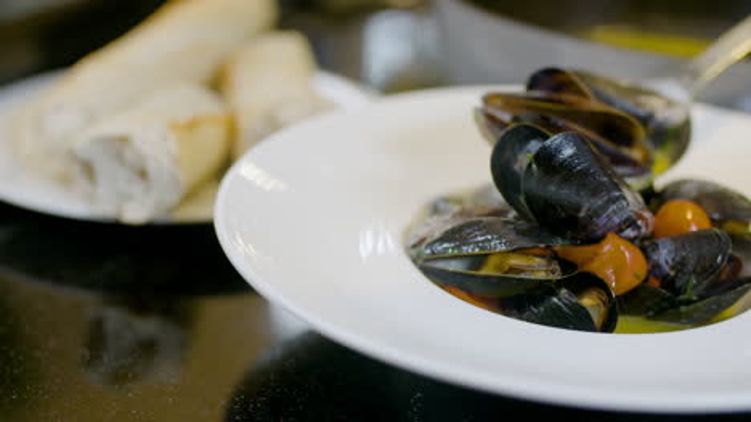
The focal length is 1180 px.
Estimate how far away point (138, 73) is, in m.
0.60
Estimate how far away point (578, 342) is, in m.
0.36
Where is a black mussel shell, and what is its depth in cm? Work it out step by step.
Location: (477, 246)
Endpoints: (411, 255), (575, 243)
Apparent span = sqrt((575 - 411)^2 + (255 - 243)^2) = 164 px
True span ≈ 5.7 cm
Distance = focal length * true span / apparent span = 1180 * 5.7 / 164 = 41.0 cm
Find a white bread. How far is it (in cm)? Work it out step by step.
Location: (153, 153)
Endpoints: (85, 193), (225, 109)
Apparent span = sqrt((225 - 85)^2 + (193 - 109)^2) = 163 px
True span ≈ 6.9 cm
Distance = focal length * true span / apparent span = 1180 * 6.9 / 163 = 50.0 cm
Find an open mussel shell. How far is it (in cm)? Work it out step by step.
Location: (573, 117)
Endpoints: (485, 95), (645, 137)
Apparent span = sqrt((645 - 485)^2 + (137 - 95)^2) = 165 px
True span ≈ 6.3 cm
Distance = focal length * true span / apparent span = 1180 * 6.3 / 165 = 45.1 cm
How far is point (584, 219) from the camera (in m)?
0.41
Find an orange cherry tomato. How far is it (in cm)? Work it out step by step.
Location: (610, 262)
Endpoints: (556, 247), (645, 271)
Apparent span = sqrt((645 - 556)^2 + (271 - 247)^2) = 92 px
True span ≈ 3.3 cm
Distance = focal length * true span / apparent span = 1180 * 3.3 / 92 = 42.3 cm
